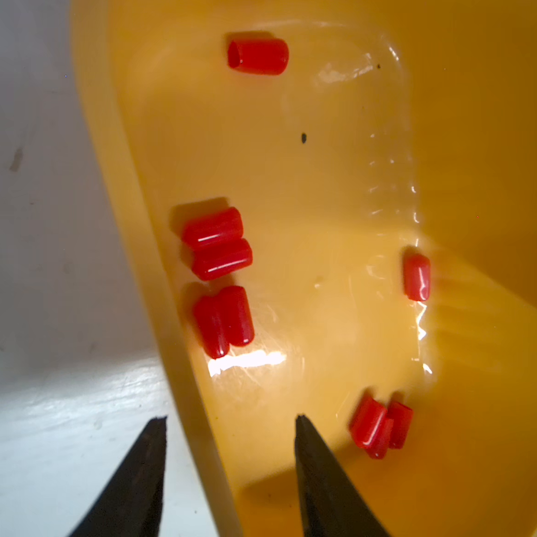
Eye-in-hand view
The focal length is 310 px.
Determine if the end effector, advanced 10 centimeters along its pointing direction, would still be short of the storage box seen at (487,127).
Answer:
No.
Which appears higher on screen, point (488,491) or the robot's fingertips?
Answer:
The robot's fingertips.
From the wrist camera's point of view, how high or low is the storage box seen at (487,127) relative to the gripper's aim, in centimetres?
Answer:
up: 7.4
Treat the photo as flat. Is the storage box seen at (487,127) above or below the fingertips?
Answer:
Above.
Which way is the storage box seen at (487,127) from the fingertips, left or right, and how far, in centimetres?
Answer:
right: 10.8
